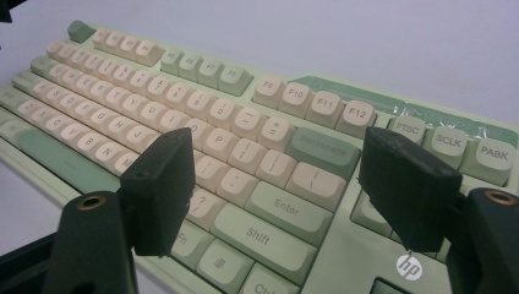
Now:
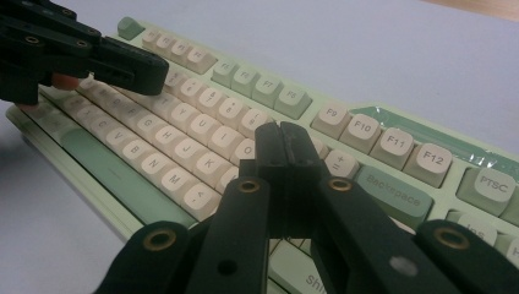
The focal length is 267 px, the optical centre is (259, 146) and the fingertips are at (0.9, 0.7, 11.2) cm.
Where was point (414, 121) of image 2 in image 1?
[344, 84]
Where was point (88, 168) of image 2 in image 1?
[45, 163]
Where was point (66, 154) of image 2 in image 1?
[22, 154]
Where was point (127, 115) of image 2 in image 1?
[81, 112]
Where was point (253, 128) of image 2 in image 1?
[198, 107]
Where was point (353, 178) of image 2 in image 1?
[289, 140]
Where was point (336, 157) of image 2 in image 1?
[272, 124]
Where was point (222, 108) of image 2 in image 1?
[169, 94]
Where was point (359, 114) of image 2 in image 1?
[292, 83]
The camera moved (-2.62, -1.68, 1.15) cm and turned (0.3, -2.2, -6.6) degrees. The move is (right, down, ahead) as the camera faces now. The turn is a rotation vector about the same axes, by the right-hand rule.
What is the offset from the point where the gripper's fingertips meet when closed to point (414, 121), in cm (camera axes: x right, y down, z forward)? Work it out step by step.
In image 1: (344, 84)
Lens distortion: small
With the camera's turn undone = (344, 84) rotated by (-0.3, 2.2, 6.6) degrees = (362, 96)
Parallax in x = 362 - 414 = -52 px
Pixels from centre = 362 - 259 = 103 px
Depth = (focal length * move right - pixels from centre * move ahead) / parallax = (267 * (-2.62) - 103 * 1.15) / (-52) = (-699.54 - 118.45) / (-52) = -817.99 / (-52) = 15.7 cm
Right of the camera = (x - centre x) * depth / focal length = (414 - 259) * 15.7 / 267 = 9.1 cm
Down from the camera = (y - centre y) * depth / focal length = (121 - 146) * 15.7 / 267 = -1.5 cm
Offset = (right, down, depth) - fingertips = (9.1, -1.5, 15.7) - (0.9, 0.7, 11.2) = (8.2, -2.2, 4.5) cm
Would the fingertips close on that exact spot? no
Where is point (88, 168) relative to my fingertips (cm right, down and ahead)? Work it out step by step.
In image 1: (45, 163)
Lens distortion: small, but there's too little parallax to triangulate reliably
Depth by eye: about 16.7 cm
Right of the camera = (x - centre x) * depth / focal length = (88 - 259) * 16.7 / 267 = -10.7 cm
Down from the camera = (y - centre y) * depth / focal length = (168 - 146) * 16.7 / 267 = 1.4 cm
Offset = (right, down, depth) - fingertips = (-10.7, 1.4, 16.7) - (0.9, 0.7, 11.2) = (-11.6, 0.7, 5.5) cm
Would the fingertips close on that exact spot? no
